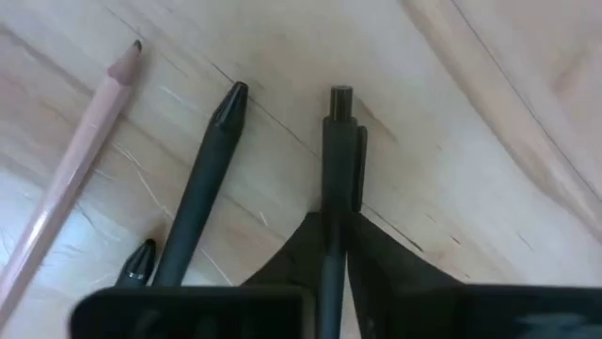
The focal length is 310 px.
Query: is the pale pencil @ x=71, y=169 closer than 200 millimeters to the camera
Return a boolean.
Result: True
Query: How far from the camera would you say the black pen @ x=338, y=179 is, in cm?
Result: 9.0 centimeters or so.
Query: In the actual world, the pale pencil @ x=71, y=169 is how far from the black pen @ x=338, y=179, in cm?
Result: Somewhere around 7.6 centimeters.
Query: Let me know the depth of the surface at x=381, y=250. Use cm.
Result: It's roughly 7.5 centimeters from the lens.
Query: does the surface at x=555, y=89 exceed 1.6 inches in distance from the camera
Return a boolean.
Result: True
